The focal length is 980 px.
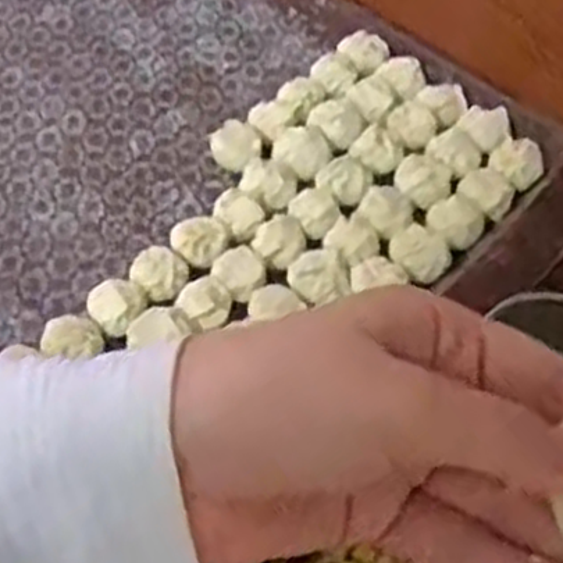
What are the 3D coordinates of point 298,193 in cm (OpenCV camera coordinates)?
(0.7, -3.8, 42.8)

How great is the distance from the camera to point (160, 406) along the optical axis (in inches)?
9.55

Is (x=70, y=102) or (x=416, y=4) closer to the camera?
(x=70, y=102)

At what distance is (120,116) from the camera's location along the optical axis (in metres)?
0.46

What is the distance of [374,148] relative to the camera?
0.45 metres

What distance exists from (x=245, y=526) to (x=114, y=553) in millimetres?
35

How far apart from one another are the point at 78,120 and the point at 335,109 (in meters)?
0.12

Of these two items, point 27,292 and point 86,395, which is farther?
point 27,292

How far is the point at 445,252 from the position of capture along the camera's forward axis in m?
0.42

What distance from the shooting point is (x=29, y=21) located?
19.37 inches

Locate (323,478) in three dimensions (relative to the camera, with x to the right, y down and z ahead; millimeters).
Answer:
(10, 50, 253)

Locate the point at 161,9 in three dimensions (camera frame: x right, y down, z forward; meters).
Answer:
(-0.064, -0.147, 0.518)

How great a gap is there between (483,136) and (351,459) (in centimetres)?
24.9

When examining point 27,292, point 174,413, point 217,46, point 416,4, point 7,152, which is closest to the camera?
point 174,413

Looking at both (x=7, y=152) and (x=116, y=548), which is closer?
(x=116, y=548)

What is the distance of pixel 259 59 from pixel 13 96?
0.13 meters

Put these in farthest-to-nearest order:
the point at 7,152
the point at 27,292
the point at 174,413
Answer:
the point at 7,152 → the point at 27,292 → the point at 174,413

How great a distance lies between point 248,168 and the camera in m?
0.43

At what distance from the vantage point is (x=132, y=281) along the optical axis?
38.9cm

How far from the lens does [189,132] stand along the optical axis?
461 millimetres

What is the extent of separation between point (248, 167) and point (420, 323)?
179 millimetres

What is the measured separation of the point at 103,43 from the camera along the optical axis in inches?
19.33

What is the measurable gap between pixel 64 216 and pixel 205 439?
0.20m
